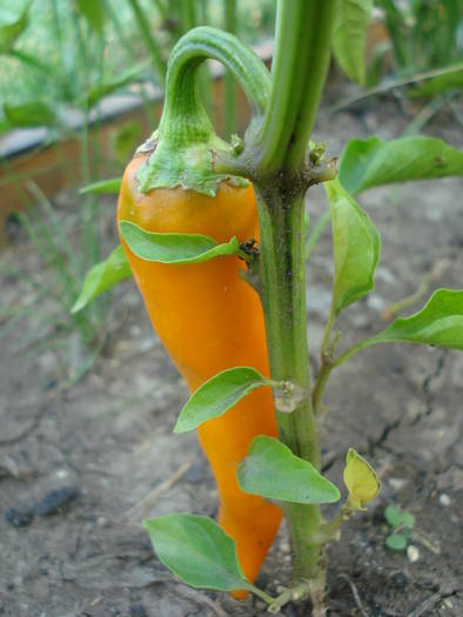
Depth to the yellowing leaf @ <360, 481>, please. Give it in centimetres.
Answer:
Somewhere near 29.9 centimetres.
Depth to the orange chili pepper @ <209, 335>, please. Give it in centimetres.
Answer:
Maybe 31.6 centimetres.
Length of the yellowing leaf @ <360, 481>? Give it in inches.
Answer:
Around 0.7 inches, longest side.
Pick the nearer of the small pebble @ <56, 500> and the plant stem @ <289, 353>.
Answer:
Should be the plant stem.
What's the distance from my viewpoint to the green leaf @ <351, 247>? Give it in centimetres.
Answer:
It's roughly 31.4 centimetres from the lens.
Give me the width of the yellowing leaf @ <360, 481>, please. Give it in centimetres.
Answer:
Probably around 0.9 centimetres.
